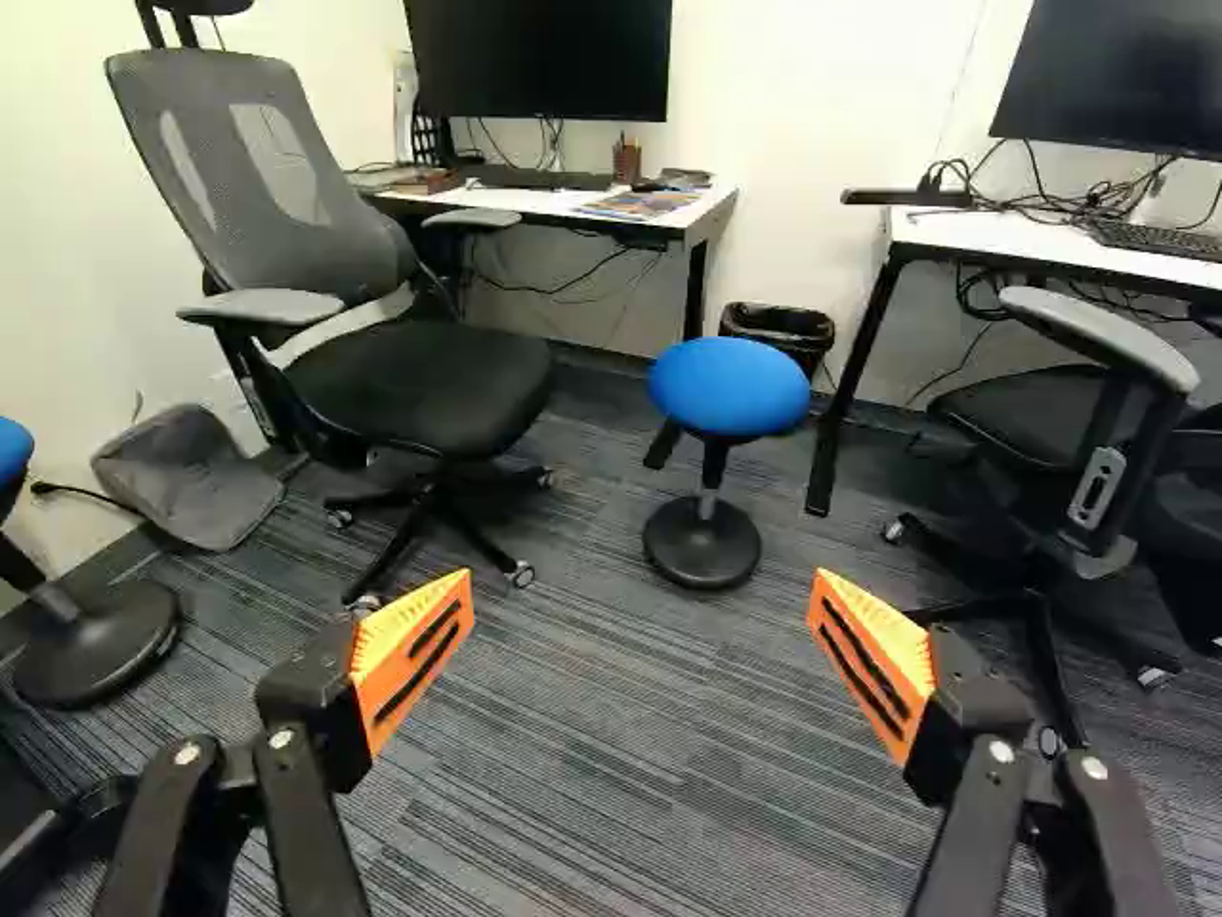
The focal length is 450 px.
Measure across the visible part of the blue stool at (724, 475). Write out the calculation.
Actual size: about 59.0 cm
Endpoints: (720, 588), (731, 338)
Size in pixels = sqrt((731 - 720)^2 + (588 - 338)^2) = 250 px
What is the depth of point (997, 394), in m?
0.89
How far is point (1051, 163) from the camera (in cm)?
113.4
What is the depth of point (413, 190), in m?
1.32
